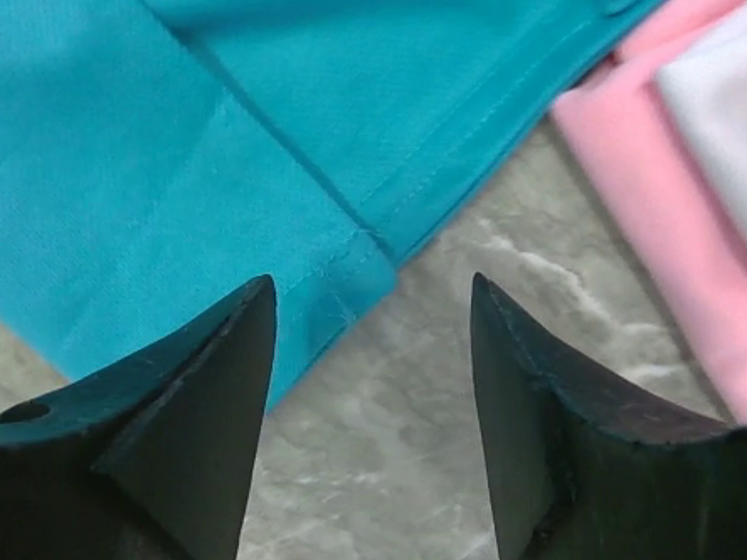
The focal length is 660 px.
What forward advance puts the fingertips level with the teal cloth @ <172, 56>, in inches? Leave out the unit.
2.1
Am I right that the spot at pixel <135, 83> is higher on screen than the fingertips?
yes
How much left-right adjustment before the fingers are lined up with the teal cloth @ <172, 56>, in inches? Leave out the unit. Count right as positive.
-2.0
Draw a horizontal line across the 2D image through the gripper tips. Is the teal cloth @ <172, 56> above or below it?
above
